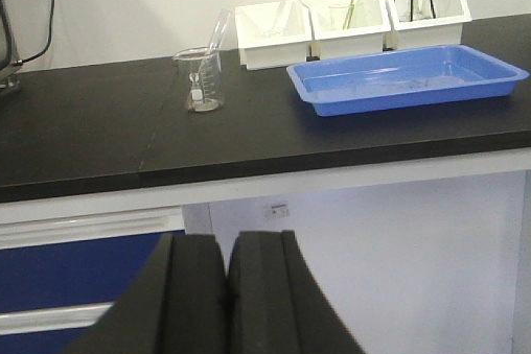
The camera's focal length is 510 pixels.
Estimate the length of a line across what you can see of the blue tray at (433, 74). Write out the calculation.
Actual size ≈ 32.3 cm
Edges: (297, 90), (512, 65)
Size in the image = √((512 - 297)² + (90 - 65)²) = 216 px
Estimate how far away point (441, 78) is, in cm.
88.2
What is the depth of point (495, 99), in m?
0.74
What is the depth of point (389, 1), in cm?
105.2
